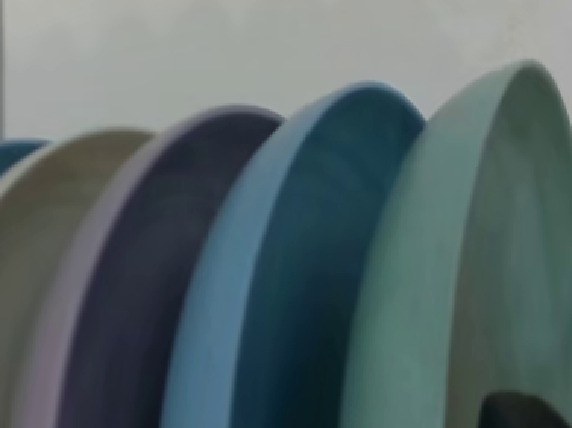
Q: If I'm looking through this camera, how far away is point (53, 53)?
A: 43cm.
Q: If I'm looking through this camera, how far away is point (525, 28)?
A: 35cm.
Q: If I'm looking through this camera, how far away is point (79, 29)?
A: 43cm.
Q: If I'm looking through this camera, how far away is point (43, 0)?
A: 43cm.
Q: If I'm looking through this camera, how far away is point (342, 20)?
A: 38cm.
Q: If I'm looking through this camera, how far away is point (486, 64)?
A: 36cm.
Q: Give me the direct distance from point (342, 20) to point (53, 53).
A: 14cm.
